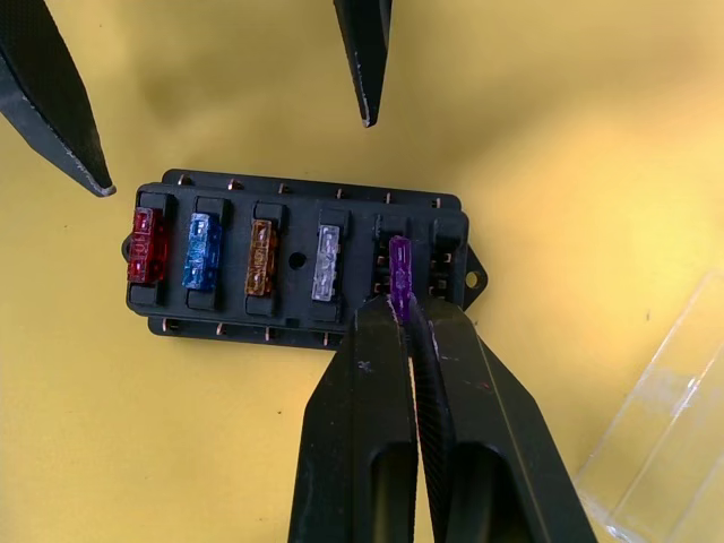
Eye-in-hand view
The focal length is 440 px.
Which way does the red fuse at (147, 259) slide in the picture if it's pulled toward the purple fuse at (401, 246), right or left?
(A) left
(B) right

B

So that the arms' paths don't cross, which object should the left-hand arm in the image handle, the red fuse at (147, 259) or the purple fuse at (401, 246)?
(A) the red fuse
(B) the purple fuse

A

